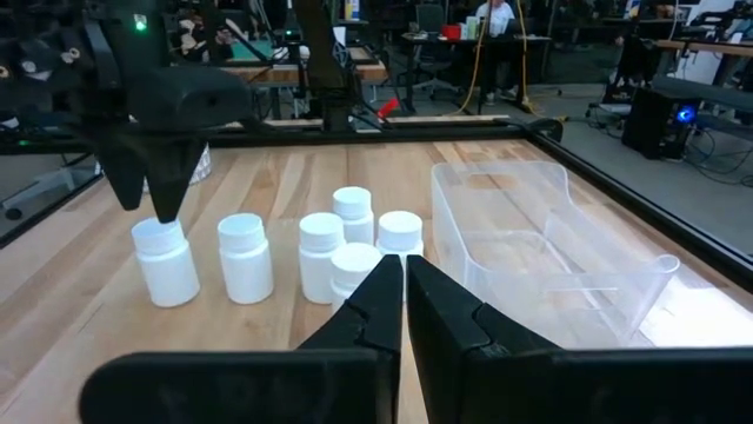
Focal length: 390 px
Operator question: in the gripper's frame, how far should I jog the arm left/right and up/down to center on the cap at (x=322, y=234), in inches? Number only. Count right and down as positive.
-2, 3
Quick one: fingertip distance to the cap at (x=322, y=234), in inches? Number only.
8
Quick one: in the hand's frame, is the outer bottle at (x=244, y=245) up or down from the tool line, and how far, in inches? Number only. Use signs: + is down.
3
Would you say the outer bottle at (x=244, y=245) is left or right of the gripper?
left
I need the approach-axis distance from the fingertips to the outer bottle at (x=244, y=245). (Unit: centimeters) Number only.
18
